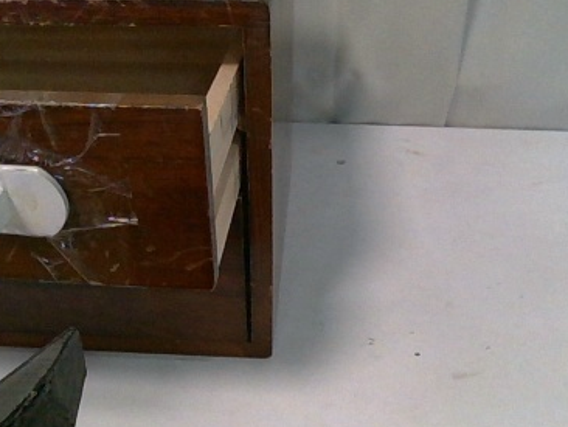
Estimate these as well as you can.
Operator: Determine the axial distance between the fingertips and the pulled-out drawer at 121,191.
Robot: ~11.6 cm
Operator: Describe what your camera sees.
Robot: A dark reddish-brown wooden cabinet stands on a white surface, with its drawer pulled open and clear tape stuck across the drawer front. Pale sheeting hangs behind it, and a dark gripper finger pokes in at the lower left.
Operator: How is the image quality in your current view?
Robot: The picture is somewhat soft and grainy, but the main things are easy to make out.
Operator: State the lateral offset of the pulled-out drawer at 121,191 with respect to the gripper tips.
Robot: left by 6.3 cm
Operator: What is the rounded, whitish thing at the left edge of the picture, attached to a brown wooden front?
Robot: A drawer knob or handle
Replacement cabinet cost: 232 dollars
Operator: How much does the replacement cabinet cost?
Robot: The replacement cabinet costs 232 dollars.
